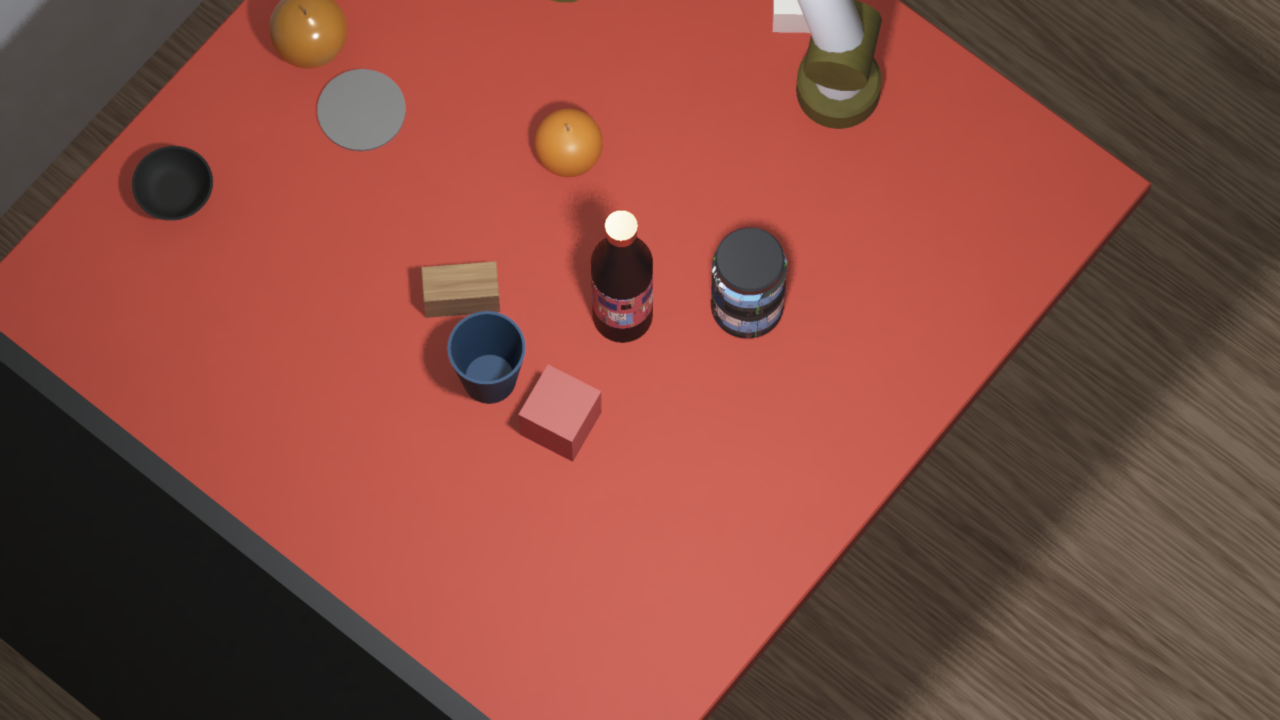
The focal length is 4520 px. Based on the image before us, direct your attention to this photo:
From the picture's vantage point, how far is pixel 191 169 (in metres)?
4.512

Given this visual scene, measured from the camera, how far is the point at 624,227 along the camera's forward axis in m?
4.248

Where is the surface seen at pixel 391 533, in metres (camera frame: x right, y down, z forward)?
(-0.241, 0.168, 4.385)

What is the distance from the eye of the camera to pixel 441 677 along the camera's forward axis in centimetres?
433.3

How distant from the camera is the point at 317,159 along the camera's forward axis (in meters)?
4.524

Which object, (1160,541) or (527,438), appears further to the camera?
(1160,541)

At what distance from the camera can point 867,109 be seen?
14.800 ft

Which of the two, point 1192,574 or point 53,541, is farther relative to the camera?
point 1192,574

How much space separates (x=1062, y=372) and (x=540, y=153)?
0.914m

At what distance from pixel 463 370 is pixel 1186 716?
1.045 metres

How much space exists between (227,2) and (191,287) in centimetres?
91.1

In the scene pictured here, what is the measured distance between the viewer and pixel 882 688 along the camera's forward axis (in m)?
5.019

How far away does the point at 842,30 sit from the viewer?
4369 millimetres

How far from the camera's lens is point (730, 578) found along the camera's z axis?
4368 millimetres

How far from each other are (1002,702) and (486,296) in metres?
0.921

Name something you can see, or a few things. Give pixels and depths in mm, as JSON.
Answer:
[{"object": "bottle", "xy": [622, 281], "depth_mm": 4314}, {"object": "block", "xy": [460, 289], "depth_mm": 4425}]

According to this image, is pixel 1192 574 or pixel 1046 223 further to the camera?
pixel 1192 574

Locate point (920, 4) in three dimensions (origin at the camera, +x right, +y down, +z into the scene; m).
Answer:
(0.330, -0.418, 5.314)
